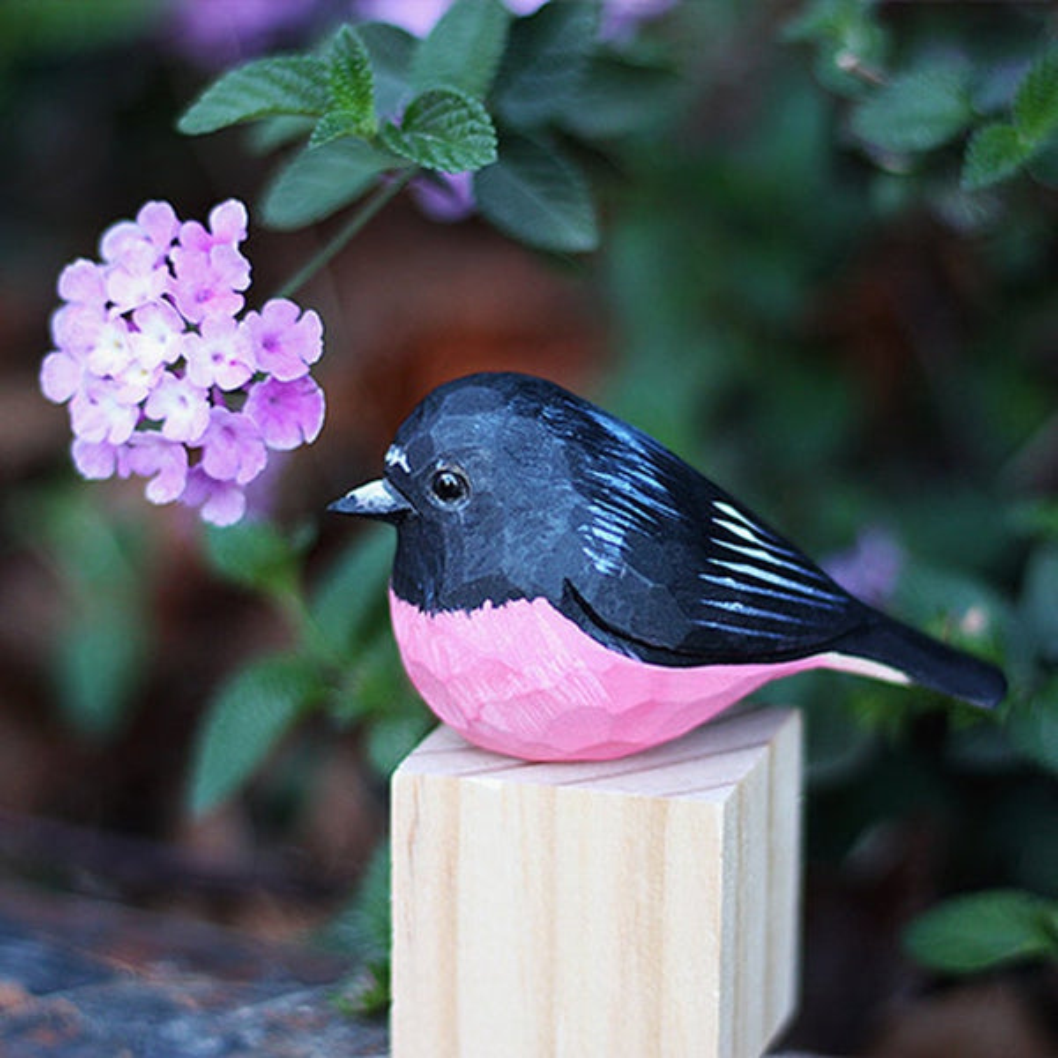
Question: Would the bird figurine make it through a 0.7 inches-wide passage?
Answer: No.

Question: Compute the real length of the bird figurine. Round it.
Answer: Estimated 3 inches.

